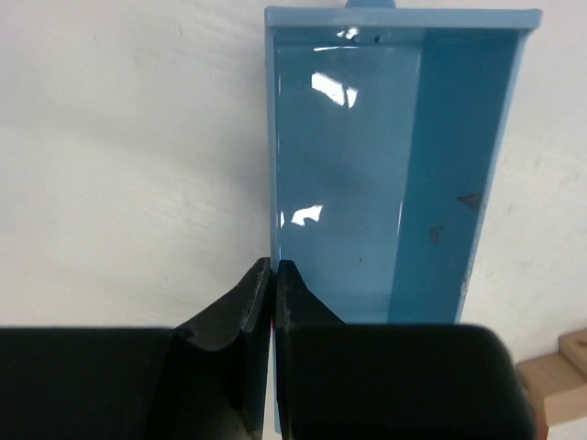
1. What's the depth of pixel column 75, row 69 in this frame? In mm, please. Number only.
171
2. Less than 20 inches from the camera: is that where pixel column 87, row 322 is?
Yes
